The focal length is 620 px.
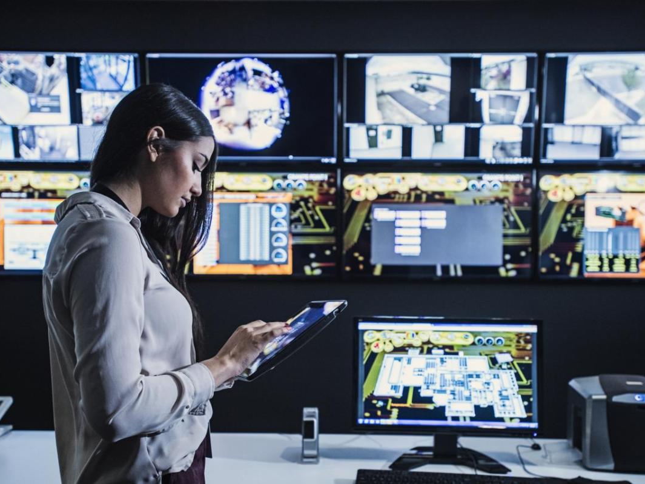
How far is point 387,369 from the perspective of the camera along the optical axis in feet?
6.73

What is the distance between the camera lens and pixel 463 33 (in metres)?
2.54

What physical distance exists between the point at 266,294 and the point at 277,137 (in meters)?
0.66

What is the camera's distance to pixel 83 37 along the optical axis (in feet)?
8.55

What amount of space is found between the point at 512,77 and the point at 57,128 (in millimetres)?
1886

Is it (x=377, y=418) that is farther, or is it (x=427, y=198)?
(x=427, y=198)

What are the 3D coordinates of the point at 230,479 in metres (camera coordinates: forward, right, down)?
(1.93, -0.29, 0.74)

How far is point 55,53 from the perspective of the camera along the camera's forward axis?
2.57m

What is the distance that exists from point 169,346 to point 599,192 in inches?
77.3

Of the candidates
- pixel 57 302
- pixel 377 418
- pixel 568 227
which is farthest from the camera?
pixel 568 227

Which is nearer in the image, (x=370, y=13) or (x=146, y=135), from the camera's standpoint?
(x=146, y=135)

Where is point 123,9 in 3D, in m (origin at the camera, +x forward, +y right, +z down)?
(2.60, -0.83, -0.97)

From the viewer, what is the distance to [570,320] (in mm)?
2558

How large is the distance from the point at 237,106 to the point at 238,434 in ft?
4.36

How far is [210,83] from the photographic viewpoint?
255 centimetres

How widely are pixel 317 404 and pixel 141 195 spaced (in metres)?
1.64

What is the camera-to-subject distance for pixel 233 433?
255 centimetres

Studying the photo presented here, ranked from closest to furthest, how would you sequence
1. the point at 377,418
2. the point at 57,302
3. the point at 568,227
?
the point at 57,302, the point at 377,418, the point at 568,227

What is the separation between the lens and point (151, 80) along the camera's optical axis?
2581 mm

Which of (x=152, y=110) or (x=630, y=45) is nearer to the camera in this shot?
(x=152, y=110)

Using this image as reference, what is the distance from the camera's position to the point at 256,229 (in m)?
2.56

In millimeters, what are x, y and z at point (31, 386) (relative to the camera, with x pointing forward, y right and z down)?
(2672, -1254, 624)

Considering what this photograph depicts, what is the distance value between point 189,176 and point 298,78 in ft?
4.67
